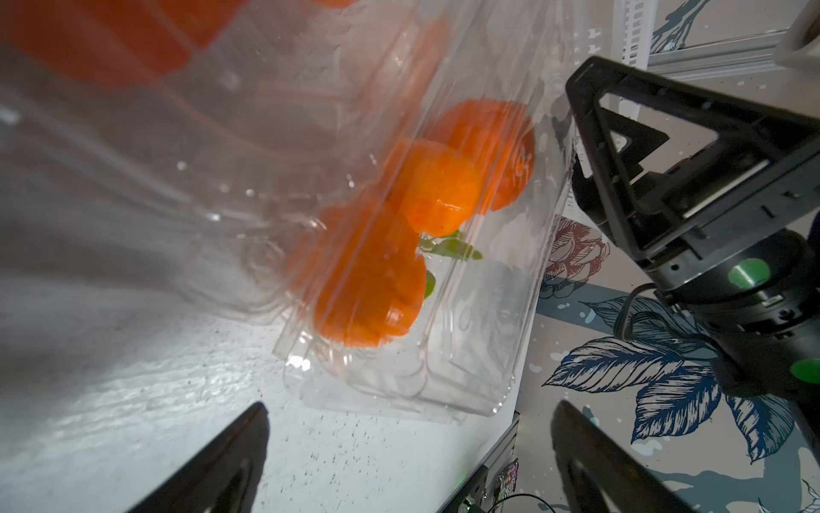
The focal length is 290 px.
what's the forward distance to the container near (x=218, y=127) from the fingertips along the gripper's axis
Approx. 5.7 cm
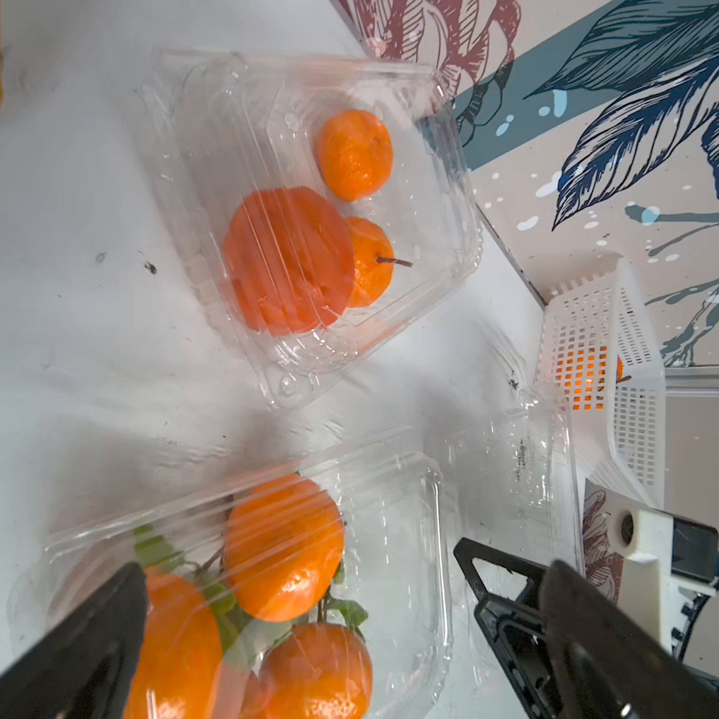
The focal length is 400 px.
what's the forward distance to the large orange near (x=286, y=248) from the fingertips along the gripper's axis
Approx. 13.6 cm
